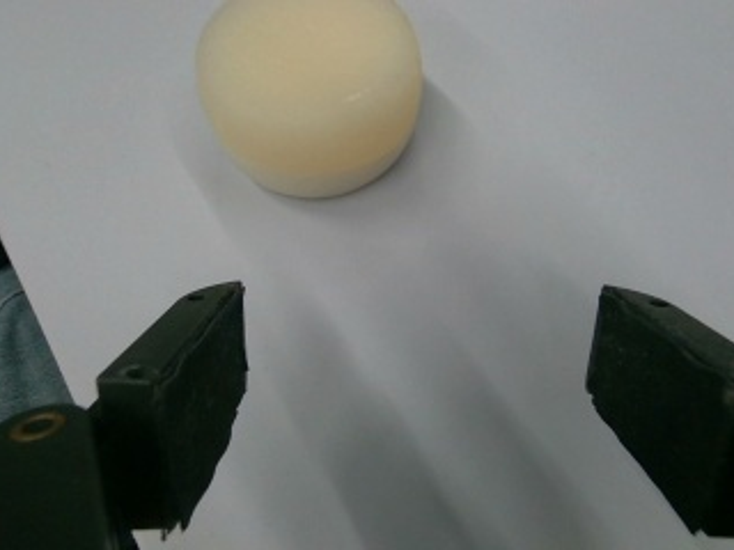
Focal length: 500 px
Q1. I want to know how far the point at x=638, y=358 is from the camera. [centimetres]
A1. 8

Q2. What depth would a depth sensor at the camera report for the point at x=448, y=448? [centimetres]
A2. 12

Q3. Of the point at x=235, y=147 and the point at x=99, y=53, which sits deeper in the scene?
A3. point at x=99, y=53

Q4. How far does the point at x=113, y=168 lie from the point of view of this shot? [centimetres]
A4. 17

